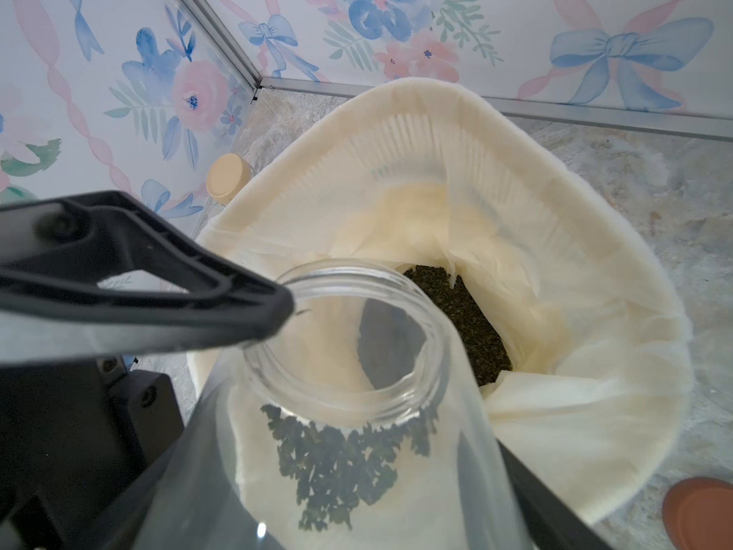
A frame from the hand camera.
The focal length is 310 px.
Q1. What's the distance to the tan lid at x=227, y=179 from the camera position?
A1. 0.51 m.

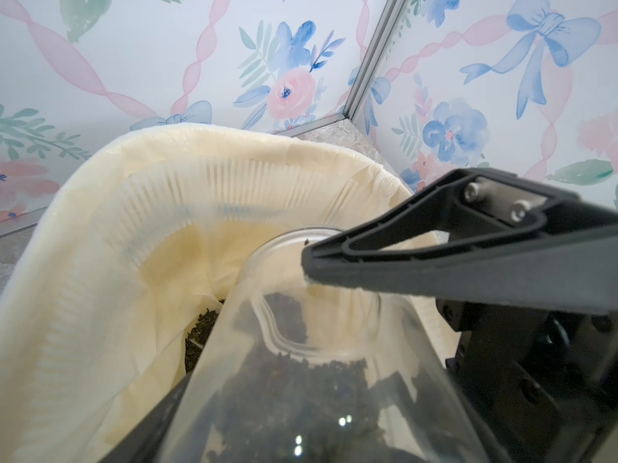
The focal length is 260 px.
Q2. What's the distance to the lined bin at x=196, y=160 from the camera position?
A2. 0.20 m.

